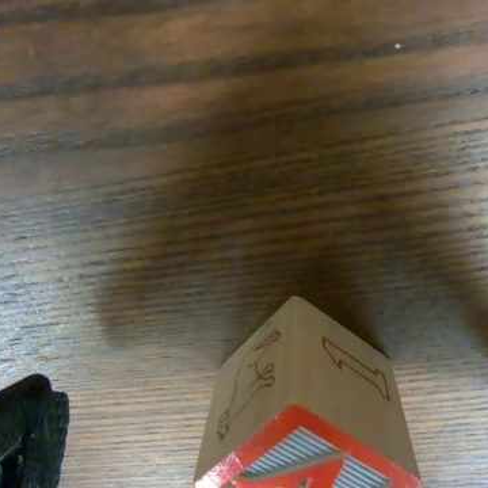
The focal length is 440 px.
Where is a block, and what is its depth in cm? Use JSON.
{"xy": [307, 426], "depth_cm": 7.2}
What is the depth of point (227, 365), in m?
0.104
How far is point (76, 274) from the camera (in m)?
0.096
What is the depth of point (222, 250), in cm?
9.1
